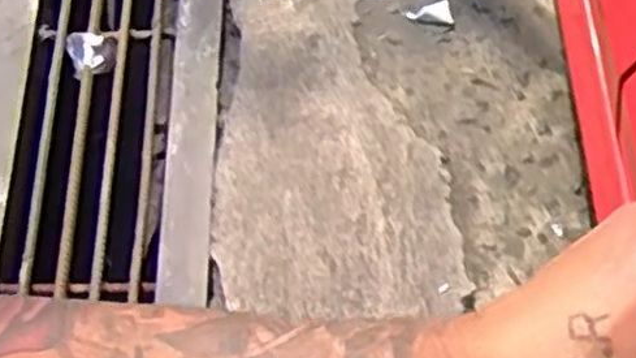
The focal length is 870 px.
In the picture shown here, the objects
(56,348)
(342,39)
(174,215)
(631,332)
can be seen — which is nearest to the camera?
(631,332)

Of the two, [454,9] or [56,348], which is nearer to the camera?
[56,348]

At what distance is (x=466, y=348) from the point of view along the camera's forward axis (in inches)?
11.40

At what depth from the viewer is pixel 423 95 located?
0.895 m

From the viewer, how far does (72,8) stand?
3.094 feet

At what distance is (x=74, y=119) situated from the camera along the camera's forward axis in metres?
0.906

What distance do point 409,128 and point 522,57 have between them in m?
0.158

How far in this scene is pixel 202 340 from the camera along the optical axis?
0.311 metres

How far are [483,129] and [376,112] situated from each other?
0.108m

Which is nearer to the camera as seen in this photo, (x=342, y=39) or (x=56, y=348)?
(x=56, y=348)

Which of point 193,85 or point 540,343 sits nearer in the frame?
point 540,343

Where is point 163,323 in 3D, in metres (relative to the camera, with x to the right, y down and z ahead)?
(-0.057, 0.053, 0.318)

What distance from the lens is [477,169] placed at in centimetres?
84.3

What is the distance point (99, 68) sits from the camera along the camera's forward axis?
93.3cm

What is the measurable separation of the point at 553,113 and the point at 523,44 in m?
0.092

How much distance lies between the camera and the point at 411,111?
2.896ft

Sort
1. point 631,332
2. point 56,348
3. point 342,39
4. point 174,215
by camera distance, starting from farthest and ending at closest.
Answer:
point 342,39
point 174,215
point 56,348
point 631,332

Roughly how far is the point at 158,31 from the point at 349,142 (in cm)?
25.8

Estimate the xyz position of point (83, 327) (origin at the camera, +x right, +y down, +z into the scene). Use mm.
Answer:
(-86, 54, 314)

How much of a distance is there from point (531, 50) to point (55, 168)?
51.7 centimetres

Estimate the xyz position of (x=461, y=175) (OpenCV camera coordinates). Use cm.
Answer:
(13.7, -0.4, 84.0)

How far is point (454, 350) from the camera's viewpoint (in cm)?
29.1

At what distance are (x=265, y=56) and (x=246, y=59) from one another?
21 mm
